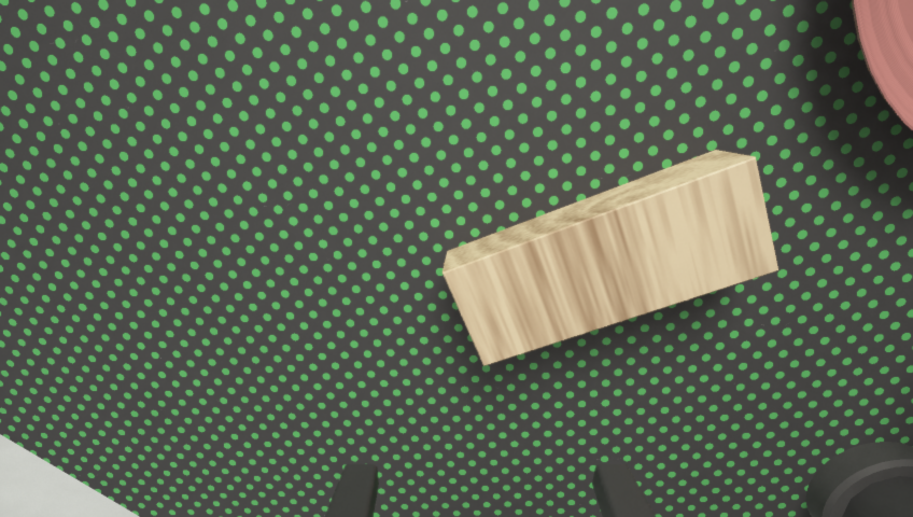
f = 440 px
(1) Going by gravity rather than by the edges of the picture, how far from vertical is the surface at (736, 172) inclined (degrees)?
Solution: 89
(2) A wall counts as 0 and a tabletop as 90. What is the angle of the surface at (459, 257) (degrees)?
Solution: 0
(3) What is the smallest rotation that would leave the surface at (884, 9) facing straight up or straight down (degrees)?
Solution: 25
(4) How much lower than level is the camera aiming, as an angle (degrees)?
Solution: 71
